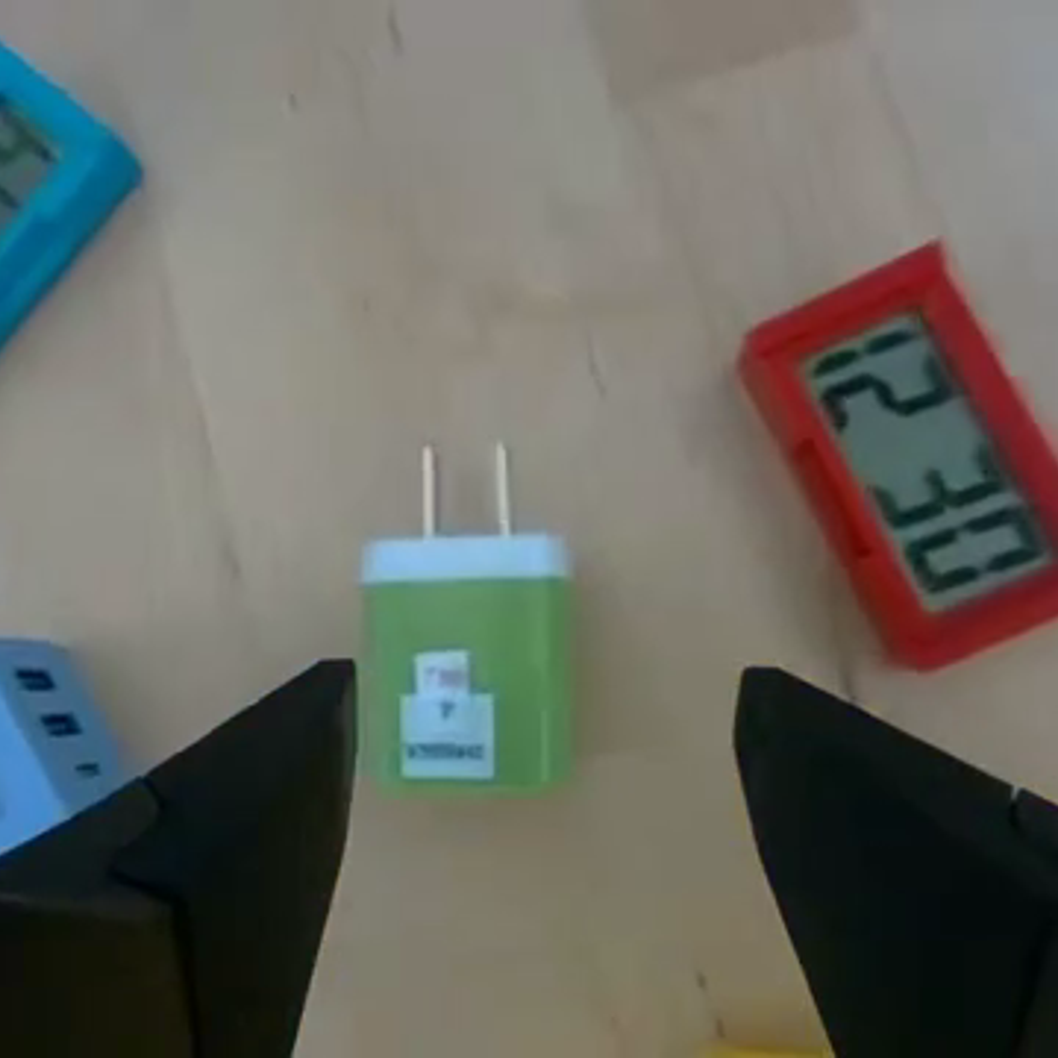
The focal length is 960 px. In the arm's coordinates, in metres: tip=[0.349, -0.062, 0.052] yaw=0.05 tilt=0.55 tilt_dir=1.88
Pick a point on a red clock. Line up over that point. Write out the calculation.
Red clock: at (930, 456)
Spot straight below the gripper: (558, 705)
Gap right in the picture ≈ 0.060 m
Gap up in the picture ≈ 0.039 m
Picture right, in the arm's axes = (cos(yaw), sin(yaw)) = (cos(0.05), sin(0.05)) = (0.999, 0.050)
Picture up, in the arm's axes = (-sin(yaw), cos(yaw)) = (-0.050, 0.999)
Move = gap right × picture right + gap up × picture up = 0.060 × (0.999, 0.050) + 0.039 × (-0.050, 0.999) = (0.058, 0.042) m
Target = tip + move = (0.349, -0.062) + (0.058, 0.042) = (0.407, -0.020) m
Distance to move = √(0.058² + 0.042²) = 0.072 m
Lined up to begin with (within 0.02 m)? 0.072 ≥ 0.02, so no
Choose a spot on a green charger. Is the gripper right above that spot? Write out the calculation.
Green charger: at (459, 668)
Spot straight below the gripper: (558, 705)
Gap right in the picture ≈ -0.015 m
Gap up in the picture ≈ 0.005 m
Picture right, in the arm's axes = (cos(yaw), sin(yaw)) = (cos(0.05), sin(0.05)) = (0.999, 0.050)
Picture up, in the arm's axes = (-sin(yaw), cos(yaw)) = (-0.050, 0.999)
Move = gap right × picture right + gap up × picture up = -0.015 × (0.999, 0.050) + 0.005 × (-0.050, 0.999) = (-0.015, 0.004) m
Target = tip + move = (0.349, -0.062) + (-0.015, 0.004) = (0.334, -0.058) m
Distance to move = √((-0.015)² + 0.004²) = 0.016 m
Lined up (within 0.02 m)? 0.016 < 0.02, so yes
